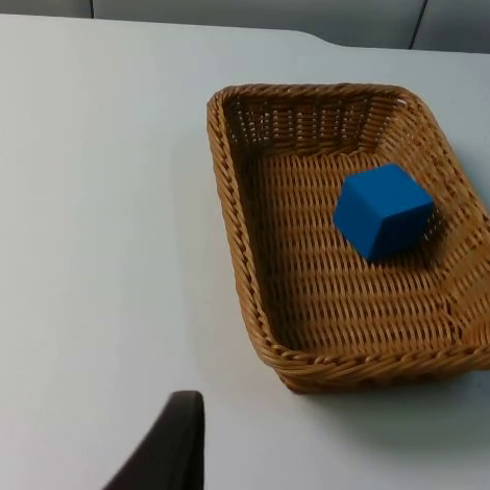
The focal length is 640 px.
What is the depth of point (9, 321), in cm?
46.7
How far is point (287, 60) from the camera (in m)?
0.734
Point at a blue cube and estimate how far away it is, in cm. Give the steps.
Location: (383, 213)
Edges: (350, 241), (412, 179)
Apparent span = sqrt((412 - 350)**2 + (241 - 179)**2) = 88 px
Actual span ~ 6.9 cm
Depth = focal length * actual span / apparent span = 640 * 6.9 / 88 = 50.2 cm
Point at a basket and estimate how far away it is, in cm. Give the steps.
Location: (447, 308)
Edges: (230, 249), (483, 207)
Apparent span = sqrt((483 - 230)**2 + (249 - 207)**2) = 256 px
Actual span ~ 19.7 cm
Depth = focal length * actual span / apparent span = 640 * 19.7 / 256 = 49.2 cm
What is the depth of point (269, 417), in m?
0.433
